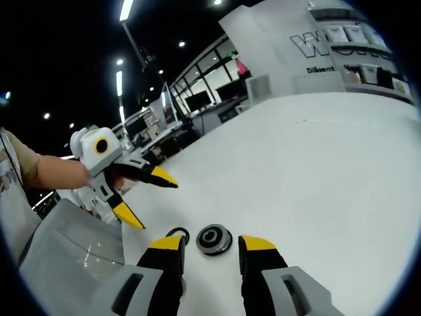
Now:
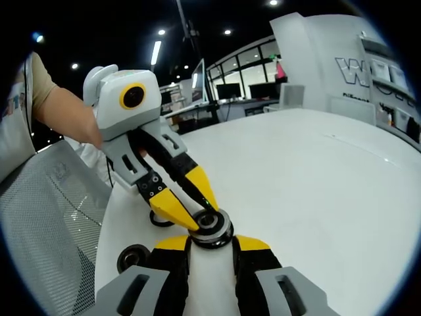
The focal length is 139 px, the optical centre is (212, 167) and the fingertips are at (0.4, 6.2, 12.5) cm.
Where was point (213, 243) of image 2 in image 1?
[217, 251]
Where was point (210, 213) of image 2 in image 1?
[210, 228]
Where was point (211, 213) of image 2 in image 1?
[210, 228]
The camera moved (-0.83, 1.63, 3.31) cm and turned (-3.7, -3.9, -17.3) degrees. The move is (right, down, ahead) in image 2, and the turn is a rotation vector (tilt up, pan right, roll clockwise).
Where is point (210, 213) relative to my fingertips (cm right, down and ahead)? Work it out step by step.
Same point in image 1: (210, 228)
Lens distortion: small
Without the rotation = (210, 228) rotated by (3.7, 3.9, 17.3) degrees = (203, 216)
Shift in x = 203 - 210 = -7 px, too small to triangulate
Depth ≈ 13.2 cm
Right of the camera ≈ -0.1 cm
Down from the camera ≈ 4.6 cm
Offset = (right, down, depth) - fingertips = (-0.1, 4.6, 13.2) - (0.4, 6.2, 12.5) = (-0.5, -1.6, 0.7) cm
Would closing now pinch that exact spot? maybe
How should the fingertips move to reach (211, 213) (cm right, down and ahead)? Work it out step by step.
Same point in image 1: (210, 228)
Lens distortion: small
Without the rotation = (210, 228) rotated by (3.7, 3.9, 17.3) degrees = (203, 216)
Shift in x = 203 - 211 = -8 px, too small to triangulate
Depth ≈ 13.2 cm
Right of the camera ≈ -0.1 cm
Down from the camera ≈ 4.6 cm
Offset = (right, down, depth) - fingertips = (-0.1, 4.6, 13.2) - (0.4, 6.2, 12.5) = (-0.5, -1.6, 0.7) cm
Would closing now pinch that exact spot? maybe
